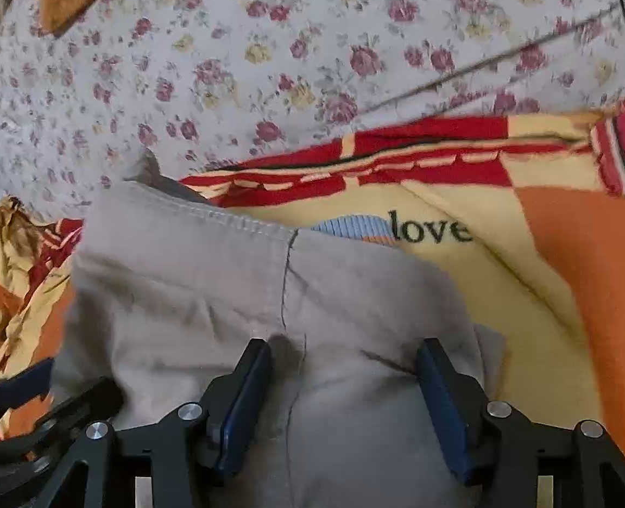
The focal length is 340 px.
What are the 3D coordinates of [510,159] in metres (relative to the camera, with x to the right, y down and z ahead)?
(0.148, -0.073, 0.215)

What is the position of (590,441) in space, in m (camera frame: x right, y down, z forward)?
(0.068, 0.047, 0.051)

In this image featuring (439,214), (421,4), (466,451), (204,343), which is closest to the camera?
(466,451)

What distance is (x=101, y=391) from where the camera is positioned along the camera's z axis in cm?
12.4

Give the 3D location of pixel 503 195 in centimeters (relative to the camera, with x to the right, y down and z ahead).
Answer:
(12.3, -3.9, 19.0)

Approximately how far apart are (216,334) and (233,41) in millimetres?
286

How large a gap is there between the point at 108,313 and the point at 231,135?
0.225 meters

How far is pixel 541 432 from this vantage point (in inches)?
2.50

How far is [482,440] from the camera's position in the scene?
6.7 cm

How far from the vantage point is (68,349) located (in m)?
0.145

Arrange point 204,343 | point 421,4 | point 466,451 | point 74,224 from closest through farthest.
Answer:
1. point 466,451
2. point 204,343
3. point 421,4
4. point 74,224

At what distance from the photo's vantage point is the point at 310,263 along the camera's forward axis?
125mm

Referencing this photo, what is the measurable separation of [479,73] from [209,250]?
10.07 inches

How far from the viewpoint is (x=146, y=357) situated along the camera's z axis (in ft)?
0.435

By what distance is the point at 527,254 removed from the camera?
5.86 inches

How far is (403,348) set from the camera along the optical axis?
11.6cm

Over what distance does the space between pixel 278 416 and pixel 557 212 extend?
7.51 inches

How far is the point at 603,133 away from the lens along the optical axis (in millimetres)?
173

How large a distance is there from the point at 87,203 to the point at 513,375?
54.3 centimetres

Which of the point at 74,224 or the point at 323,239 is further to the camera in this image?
the point at 74,224

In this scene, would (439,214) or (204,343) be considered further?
(439,214)

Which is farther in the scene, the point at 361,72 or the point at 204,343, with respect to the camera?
the point at 361,72

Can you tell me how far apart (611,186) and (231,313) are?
246 millimetres
